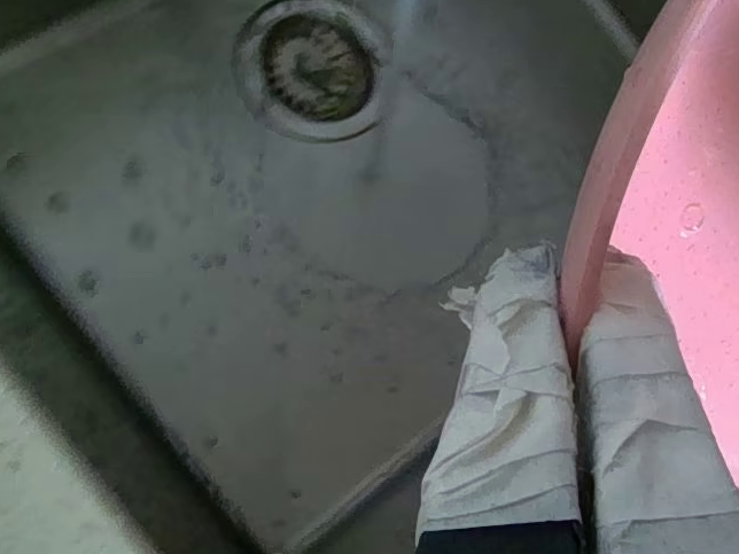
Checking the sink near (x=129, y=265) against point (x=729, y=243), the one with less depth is point (x=729, y=243).
